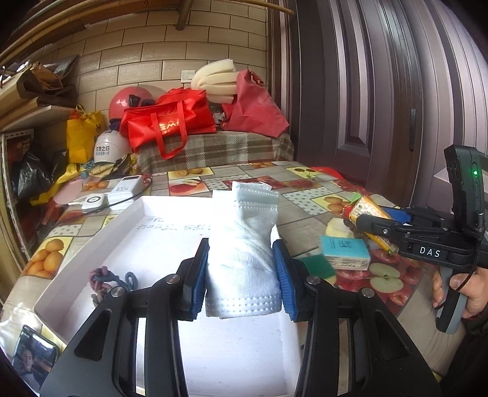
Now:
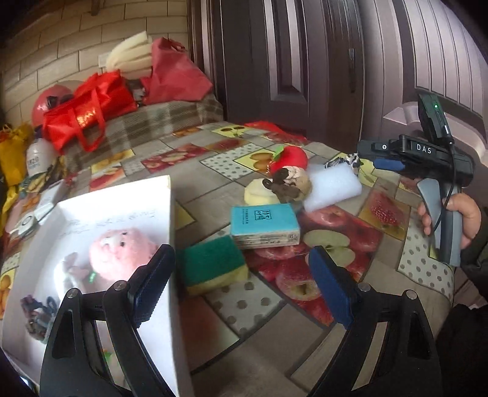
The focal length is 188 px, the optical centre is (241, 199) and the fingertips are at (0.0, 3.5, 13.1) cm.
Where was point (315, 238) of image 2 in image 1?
[377, 268]
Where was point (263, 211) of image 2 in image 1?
[345, 241]
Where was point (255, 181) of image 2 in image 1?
[335, 219]
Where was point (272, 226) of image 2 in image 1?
[352, 253]
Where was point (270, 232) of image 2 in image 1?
[350, 257]
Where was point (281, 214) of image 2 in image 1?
[358, 246]
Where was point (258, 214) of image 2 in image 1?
[342, 243]
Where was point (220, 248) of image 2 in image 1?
[317, 262]
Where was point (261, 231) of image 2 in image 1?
[344, 255]
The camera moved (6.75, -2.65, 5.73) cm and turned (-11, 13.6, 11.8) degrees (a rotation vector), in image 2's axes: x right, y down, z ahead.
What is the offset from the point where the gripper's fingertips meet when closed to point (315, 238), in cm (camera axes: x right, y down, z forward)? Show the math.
In image 1: (377, 268)
Lens distortion: too large to triangulate
Depth: about 20.6 cm
Right of the camera: about 8.7 cm
Down from the camera: about 4.5 cm
Offset = (right, down, depth) - fingertips = (8.7, 4.5, 20.6) - (0.0, 3.5, 13.1) = (8.7, 1.0, 7.5) cm
If I closed now, would that point be between the fingertips? no
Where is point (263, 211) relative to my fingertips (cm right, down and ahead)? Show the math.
In image 1: (345, 241)
Lens distortion: too large to triangulate
Depth: about 21.1 cm
Right of the camera = (x - centre x) * depth / focal length = (263 - 241) * 21.1 / 188 = 2.5 cm
Down from the camera = (y - centre y) * depth / focal length = (211 - 199) * 21.1 / 188 = 1.3 cm
Offset = (right, down, depth) - fingertips = (2.5, 1.3, 21.1) - (0.0, 3.5, 13.1) = (2.5, -2.2, 8.0) cm
If I closed now, would that point be between the fingertips? no
